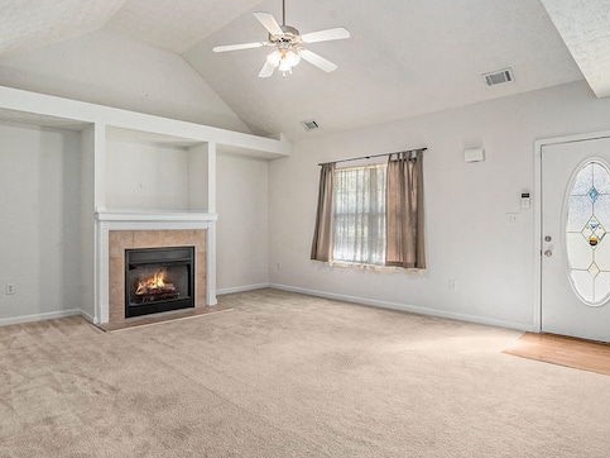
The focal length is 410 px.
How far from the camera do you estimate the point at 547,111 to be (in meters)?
4.53

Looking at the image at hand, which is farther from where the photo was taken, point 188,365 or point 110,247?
point 110,247

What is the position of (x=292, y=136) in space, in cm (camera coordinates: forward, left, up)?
(710, 22, 161)

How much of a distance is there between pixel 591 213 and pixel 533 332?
1.43 metres

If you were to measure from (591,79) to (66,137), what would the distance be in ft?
19.6

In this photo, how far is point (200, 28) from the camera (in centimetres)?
534

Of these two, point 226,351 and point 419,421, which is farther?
point 226,351

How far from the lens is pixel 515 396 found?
2984 millimetres

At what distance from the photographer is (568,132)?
4.41 m

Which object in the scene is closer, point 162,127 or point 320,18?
point 320,18

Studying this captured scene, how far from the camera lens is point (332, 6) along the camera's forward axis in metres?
4.38

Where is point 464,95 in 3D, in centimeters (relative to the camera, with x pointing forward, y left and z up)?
(502, -195, 163)

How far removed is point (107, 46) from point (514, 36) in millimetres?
5039

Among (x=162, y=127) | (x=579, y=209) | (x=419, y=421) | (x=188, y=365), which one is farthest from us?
(x=162, y=127)

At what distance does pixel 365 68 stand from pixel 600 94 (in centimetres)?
250

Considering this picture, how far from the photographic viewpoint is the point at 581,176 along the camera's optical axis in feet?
14.3

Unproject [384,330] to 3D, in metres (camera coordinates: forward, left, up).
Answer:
(4.73, -0.91, -1.16)

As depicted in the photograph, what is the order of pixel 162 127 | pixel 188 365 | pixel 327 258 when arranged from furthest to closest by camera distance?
1. pixel 327 258
2. pixel 162 127
3. pixel 188 365

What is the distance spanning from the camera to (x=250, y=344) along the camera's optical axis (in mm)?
4194

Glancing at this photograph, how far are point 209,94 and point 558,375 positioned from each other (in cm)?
594

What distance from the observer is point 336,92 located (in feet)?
18.6

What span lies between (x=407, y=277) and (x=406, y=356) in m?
2.03

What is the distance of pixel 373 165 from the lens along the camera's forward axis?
6.09 metres
